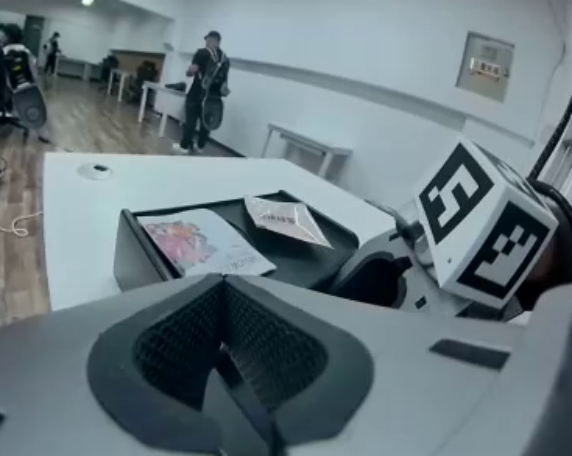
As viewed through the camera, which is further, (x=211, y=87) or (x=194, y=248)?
(x=211, y=87)

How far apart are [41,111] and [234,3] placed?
3091mm

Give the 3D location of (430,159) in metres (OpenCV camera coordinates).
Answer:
(1.411, -0.568, 2.149)

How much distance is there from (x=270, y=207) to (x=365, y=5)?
2.87 m

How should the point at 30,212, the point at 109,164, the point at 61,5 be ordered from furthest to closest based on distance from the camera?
1. the point at 61,5
2. the point at 30,212
3. the point at 109,164

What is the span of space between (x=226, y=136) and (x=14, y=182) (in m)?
2.81

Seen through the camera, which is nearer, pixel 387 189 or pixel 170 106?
pixel 387 189

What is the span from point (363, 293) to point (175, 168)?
16.84 inches

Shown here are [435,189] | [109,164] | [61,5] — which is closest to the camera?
[435,189]

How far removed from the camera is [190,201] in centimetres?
38.8

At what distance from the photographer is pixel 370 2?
1.78 m

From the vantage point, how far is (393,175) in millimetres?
2368

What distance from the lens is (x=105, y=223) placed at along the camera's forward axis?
0.25 meters

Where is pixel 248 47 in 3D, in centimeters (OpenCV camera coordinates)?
(-39.4, -245.1, 259.2)

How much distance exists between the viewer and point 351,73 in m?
2.19

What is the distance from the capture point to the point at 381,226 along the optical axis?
2.139 ft

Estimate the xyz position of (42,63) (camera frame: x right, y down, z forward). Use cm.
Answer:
(-485.6, -311.9, 231.2)

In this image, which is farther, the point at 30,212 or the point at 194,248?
the point at 30,212

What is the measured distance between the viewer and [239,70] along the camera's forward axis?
283.7 centimetres

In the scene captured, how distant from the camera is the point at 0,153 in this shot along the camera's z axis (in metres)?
0.95

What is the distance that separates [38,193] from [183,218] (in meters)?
1.67

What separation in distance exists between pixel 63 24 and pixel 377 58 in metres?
5.83

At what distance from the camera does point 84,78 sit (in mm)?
3204
